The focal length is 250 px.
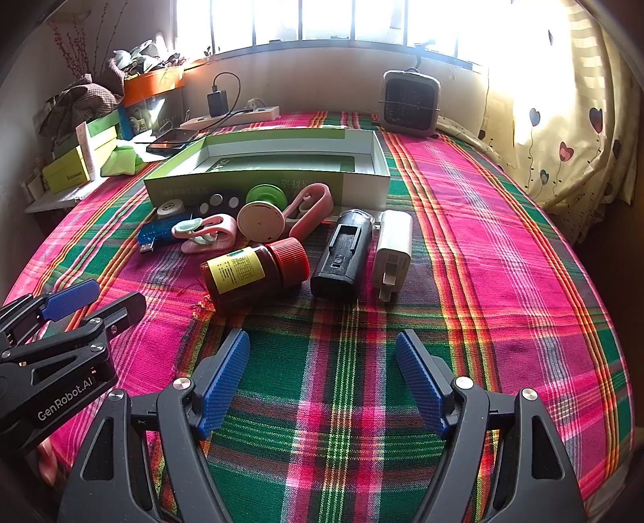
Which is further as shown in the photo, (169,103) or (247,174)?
(169,103)

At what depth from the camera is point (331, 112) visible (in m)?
0.565

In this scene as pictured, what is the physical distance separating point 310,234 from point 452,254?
11.0cm

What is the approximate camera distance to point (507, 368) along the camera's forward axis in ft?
0.341

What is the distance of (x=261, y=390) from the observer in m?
0.105

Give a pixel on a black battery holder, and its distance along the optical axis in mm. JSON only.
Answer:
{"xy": [342, 258], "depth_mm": 140}

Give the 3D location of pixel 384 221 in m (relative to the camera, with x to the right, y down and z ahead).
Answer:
(0.039, -0.030, 0.145)

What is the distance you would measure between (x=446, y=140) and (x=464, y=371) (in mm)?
501

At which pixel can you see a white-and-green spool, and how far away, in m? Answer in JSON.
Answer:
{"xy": [262, 215], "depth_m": 0.163}

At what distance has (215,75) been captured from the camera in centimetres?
52.6

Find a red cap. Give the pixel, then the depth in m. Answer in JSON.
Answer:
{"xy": [290, 261], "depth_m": 0.131}

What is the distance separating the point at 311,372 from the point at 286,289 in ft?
0.177

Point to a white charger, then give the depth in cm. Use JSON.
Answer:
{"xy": [395, 252], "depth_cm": 12.6}

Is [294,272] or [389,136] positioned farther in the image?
[389,136]

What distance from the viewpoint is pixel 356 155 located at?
11.76 inches

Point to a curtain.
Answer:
(564,121)

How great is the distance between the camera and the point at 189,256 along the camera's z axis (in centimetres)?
17.0

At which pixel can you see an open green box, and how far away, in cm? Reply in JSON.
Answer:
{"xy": [266, 177], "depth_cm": 19.1}

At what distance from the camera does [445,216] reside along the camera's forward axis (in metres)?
0.207

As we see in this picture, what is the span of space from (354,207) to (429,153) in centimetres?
24.1

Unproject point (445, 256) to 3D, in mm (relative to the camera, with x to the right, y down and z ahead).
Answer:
(92, -10, 166)

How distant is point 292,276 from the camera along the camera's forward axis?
13.3cm

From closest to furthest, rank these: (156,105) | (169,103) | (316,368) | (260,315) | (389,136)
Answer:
(316,368)
(260,315)
(389,136)
(156,105)
(169,103)
